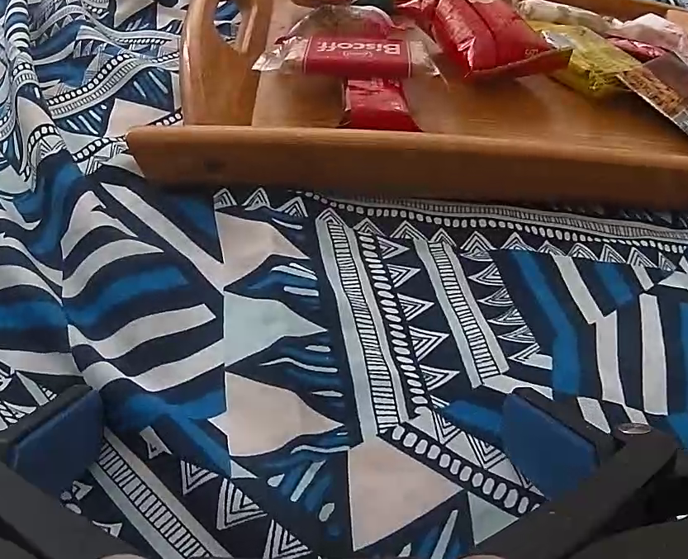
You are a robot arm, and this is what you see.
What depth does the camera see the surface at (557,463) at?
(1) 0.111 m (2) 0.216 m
(1) 0.111 m

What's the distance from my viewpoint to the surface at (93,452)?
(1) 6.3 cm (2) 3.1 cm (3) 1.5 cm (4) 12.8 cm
(4) 12.8 cm

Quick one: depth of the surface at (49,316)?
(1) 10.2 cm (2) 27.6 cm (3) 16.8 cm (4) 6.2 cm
(3) 16.8 cm

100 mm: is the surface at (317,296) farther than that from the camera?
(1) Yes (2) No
(1) Yes

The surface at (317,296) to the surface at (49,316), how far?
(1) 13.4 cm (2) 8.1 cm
(2) 8.1 cm

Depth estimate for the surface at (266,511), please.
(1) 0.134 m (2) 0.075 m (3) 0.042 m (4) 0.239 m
(1) 0.134 m

